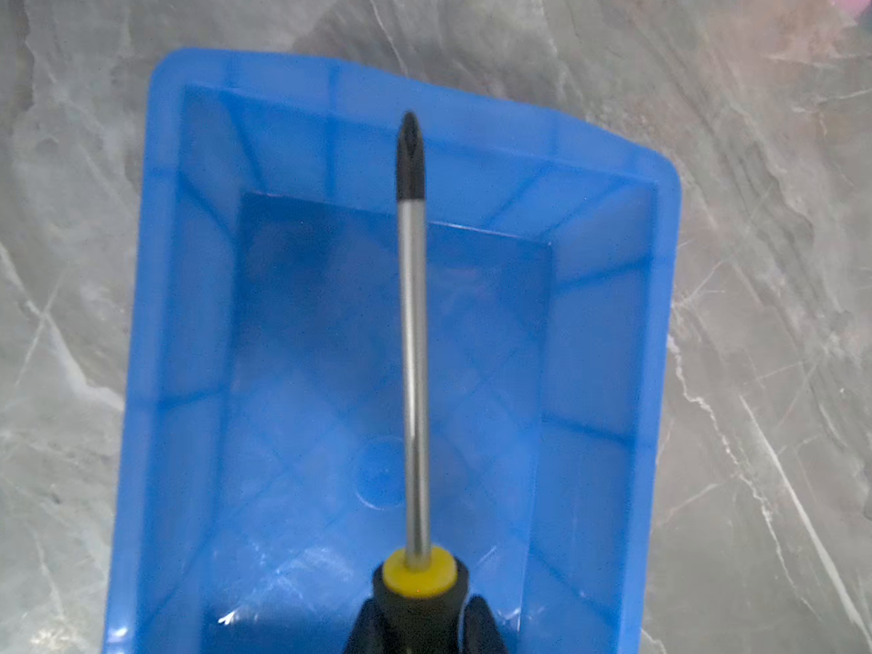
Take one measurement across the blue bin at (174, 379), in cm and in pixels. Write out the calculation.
Physical size: about 13.2 cm
Opposite edges: (126, 404), (656, 449)
Size in the image = sqrt((656 - 126)^2 + (449 - 404)^2) = 532 px
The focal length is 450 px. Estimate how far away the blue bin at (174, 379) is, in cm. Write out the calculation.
Depth = focal length * physical size / size in the image = 450 * 13.2 / 532 = 11.2 cm
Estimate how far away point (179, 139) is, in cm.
10.2
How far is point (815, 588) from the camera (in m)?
0.210
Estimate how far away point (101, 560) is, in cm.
15.1
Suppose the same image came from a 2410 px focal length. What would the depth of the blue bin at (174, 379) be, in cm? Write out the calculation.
Depth = focal length * physical size / size in the image = 2410 * 13.2 / 532 = 59.8 cm
